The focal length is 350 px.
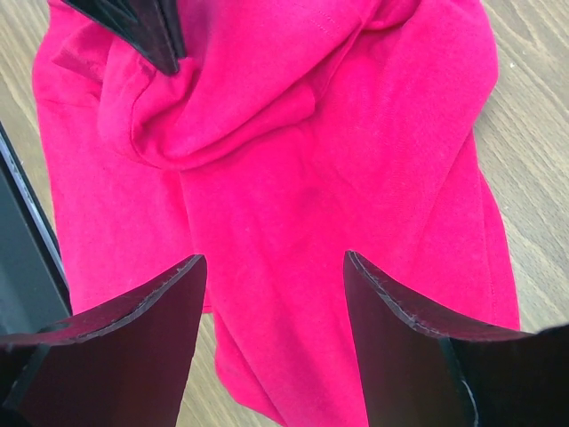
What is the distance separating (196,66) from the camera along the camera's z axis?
9.09 inches

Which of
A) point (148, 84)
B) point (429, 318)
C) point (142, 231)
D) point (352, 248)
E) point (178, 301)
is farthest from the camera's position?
point (142, 231)

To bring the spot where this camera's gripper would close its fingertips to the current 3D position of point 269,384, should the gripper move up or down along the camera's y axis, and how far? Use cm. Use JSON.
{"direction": "down", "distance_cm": 9.5}

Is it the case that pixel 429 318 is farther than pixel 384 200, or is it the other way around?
pixel 384 200

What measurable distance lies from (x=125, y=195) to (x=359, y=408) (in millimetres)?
242

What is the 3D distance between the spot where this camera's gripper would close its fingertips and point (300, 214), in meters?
0.106

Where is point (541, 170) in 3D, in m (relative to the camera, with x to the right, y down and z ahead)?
(0.168, -0.030, 0.229)

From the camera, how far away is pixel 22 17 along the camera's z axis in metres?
0.334

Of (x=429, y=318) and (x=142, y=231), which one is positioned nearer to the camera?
(x=429, y=318)

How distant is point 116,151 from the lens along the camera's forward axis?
21.7 centimetres

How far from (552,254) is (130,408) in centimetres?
25.4

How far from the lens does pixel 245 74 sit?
0.227 meters

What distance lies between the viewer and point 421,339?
0.064m

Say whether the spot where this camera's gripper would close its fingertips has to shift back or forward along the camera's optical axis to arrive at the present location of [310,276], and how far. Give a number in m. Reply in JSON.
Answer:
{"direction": "forward", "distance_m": 0.100}

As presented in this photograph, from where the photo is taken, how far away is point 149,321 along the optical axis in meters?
0.089

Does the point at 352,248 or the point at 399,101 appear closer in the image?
the point at 399,101

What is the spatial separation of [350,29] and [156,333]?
8.56 inches

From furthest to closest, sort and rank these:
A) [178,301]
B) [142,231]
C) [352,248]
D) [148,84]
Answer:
[142,231], [352,248], [148,84], [178,301]

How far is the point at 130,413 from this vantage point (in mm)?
79

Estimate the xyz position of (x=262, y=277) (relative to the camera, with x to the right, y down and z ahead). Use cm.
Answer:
(-1.7, 4.3, 24.8)

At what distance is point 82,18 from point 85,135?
0.328 ft

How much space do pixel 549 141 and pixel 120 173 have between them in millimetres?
321

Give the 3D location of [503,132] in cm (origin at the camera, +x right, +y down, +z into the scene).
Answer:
(14.7, -5.6, 23.5)

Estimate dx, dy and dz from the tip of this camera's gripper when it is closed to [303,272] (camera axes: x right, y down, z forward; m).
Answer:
(0.018, 0.021, 0.101)

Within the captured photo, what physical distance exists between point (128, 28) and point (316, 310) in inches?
8.30

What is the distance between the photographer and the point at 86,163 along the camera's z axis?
303 millimetres

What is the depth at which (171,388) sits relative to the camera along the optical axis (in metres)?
0.104
